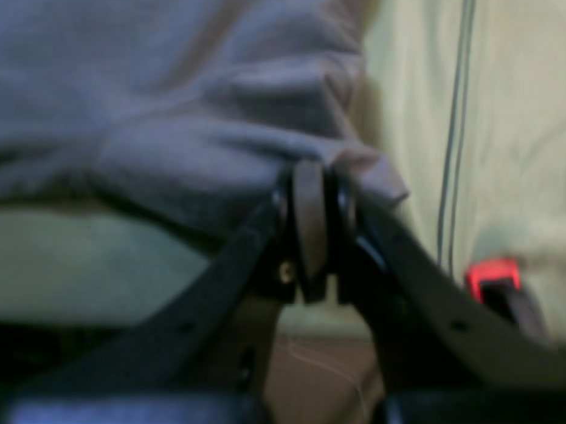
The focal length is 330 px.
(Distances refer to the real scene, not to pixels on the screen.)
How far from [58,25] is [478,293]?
0.950 feet

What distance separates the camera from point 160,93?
19.7 centimetres

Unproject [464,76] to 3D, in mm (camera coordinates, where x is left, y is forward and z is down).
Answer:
(-119, 206, -89)

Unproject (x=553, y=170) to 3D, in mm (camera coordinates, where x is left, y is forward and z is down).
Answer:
(-175, 195, -27)

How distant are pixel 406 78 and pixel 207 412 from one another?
0.724ft

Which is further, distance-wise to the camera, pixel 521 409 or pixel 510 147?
pixel 510 147

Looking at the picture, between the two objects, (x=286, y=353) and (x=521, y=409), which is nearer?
(x=521, y=409)

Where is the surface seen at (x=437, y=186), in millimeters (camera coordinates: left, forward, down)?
(-97, 198, -16)

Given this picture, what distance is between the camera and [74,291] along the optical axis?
20.3 centimetres

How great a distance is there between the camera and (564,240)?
0.187 meters

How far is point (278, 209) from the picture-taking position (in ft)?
0.308

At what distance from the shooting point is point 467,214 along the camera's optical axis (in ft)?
0.637

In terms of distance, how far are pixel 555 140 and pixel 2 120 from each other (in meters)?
0.328

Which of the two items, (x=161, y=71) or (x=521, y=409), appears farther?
(x=161, y=71)

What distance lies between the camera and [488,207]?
0.637 ft

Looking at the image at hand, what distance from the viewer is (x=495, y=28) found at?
0.208 metres

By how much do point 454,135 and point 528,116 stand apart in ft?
0.174

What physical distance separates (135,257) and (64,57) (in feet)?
0.399

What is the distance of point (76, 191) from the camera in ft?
0.659

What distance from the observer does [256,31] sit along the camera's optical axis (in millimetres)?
189

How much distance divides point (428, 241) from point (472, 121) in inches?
3.31
